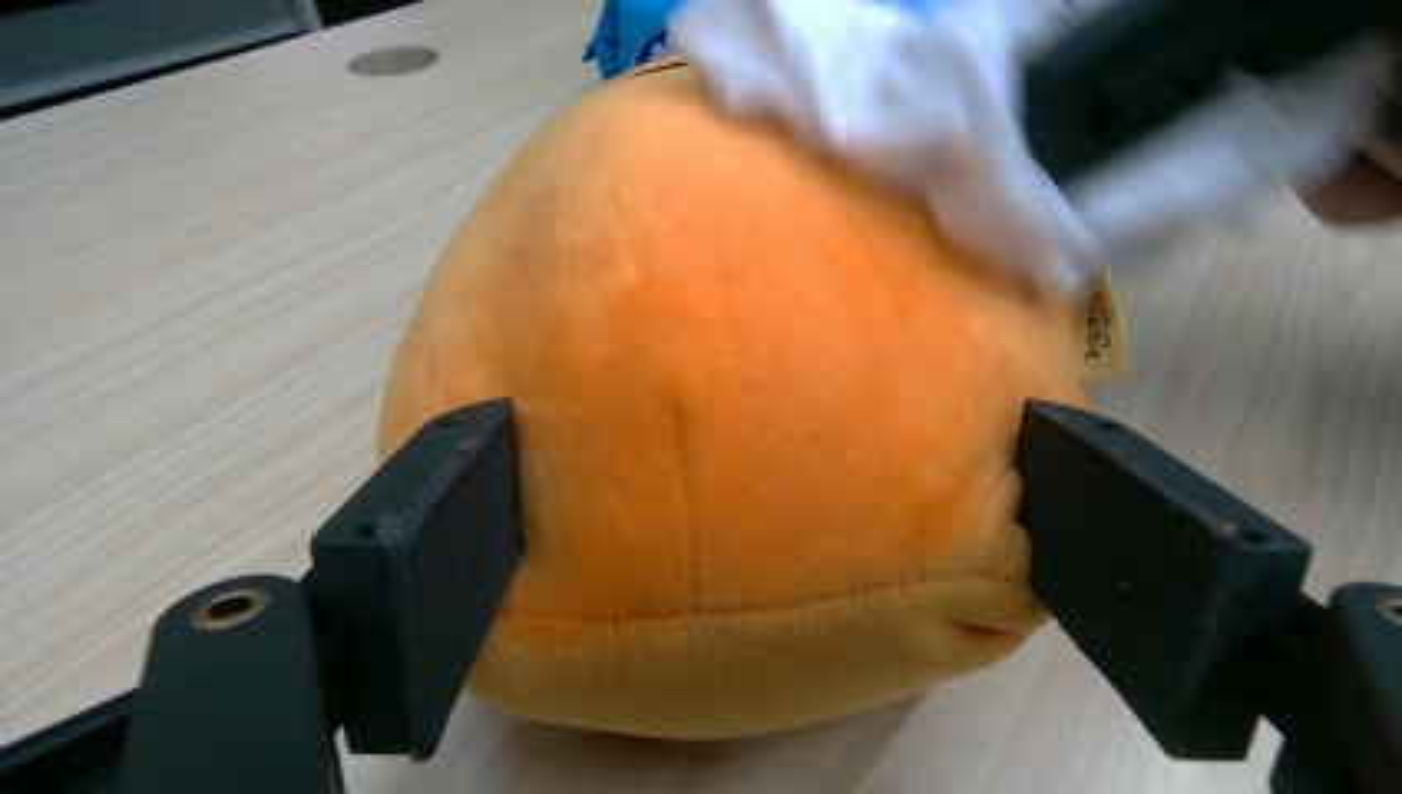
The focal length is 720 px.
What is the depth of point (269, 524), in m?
0.17
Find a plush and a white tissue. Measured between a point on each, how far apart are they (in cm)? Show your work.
Plush: pixel (765, 362), depth ≈ 8.3 cm
White tissue: pixel (887, 81), depth ≈ 9.9 cm
Gap in the image plane ≈ 4.4 cm
Depth gap = 9.9 - 8.3 = 1.6 cm
Total distance = √(gap in the image plane² + depth gap²) = √(4.4² + 1.6²) = 4.7 cm
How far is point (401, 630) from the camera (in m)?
0.06
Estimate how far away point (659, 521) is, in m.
0.08
